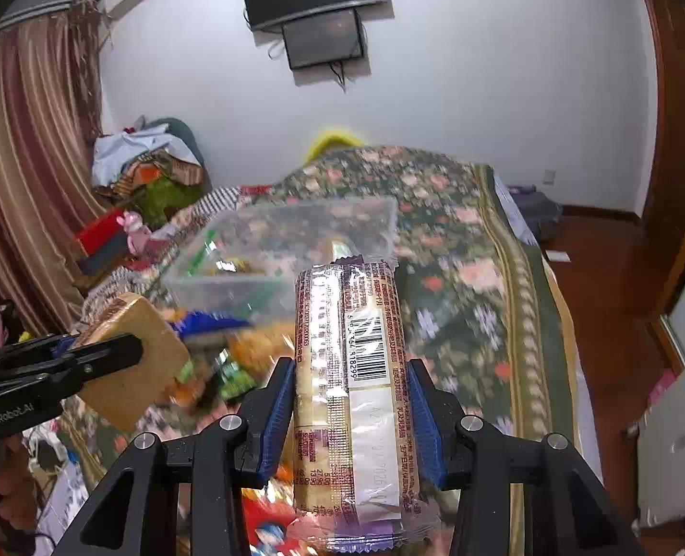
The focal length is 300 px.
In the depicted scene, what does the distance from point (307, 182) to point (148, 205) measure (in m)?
1.271

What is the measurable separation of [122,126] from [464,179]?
7.761 ft

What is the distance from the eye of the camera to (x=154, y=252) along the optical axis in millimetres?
1012

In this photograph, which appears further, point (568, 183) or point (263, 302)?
point (568, 183)

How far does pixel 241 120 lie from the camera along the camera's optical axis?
153.6cm

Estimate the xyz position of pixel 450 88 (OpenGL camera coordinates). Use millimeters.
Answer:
(562, 1010, -1263)

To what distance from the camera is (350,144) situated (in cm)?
156.6

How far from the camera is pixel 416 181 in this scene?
67.8cm

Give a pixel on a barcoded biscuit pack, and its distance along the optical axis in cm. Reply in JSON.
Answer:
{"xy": [351, 385], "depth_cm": 9.9}

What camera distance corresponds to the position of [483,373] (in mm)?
232

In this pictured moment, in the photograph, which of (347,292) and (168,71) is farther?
(168,71)

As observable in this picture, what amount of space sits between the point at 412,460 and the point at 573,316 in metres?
1.268

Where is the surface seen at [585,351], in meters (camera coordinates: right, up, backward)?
(0.914, -0.263, -0.813)

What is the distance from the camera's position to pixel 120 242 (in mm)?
1042

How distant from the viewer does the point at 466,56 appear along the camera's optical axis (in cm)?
112.2

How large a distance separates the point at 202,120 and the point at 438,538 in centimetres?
207.6

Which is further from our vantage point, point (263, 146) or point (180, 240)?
point (263, 146)

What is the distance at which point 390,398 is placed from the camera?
95 millimetres
